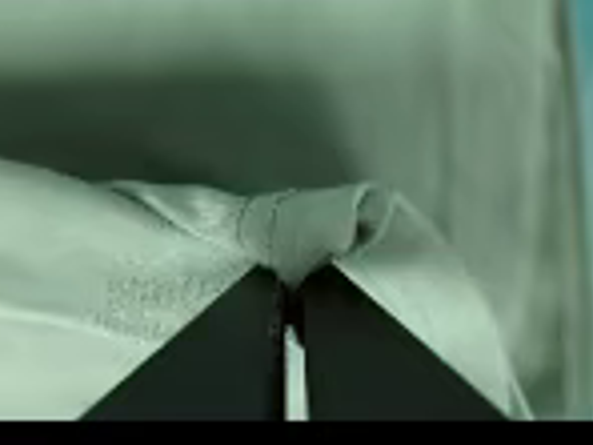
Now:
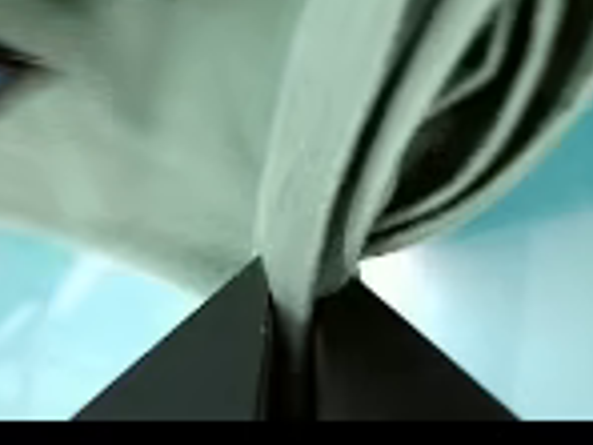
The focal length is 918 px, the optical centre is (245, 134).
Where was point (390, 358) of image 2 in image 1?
on the gripper
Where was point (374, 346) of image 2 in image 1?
on the gripper
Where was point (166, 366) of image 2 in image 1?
on the gripper
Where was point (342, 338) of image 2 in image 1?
on the gripper
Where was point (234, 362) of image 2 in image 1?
on the gripper
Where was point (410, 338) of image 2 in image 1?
on the gripper
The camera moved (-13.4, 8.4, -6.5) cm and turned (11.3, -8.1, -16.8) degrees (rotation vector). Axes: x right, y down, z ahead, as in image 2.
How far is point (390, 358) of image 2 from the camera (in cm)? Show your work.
Same point in image 1: it moves with the camera, so can't triangulate
Depth ≈ 12.2 cm
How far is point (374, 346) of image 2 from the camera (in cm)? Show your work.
Same point in image 1: it moves with the camera, so can't triangulate
Depth ≈ 12.6 cm
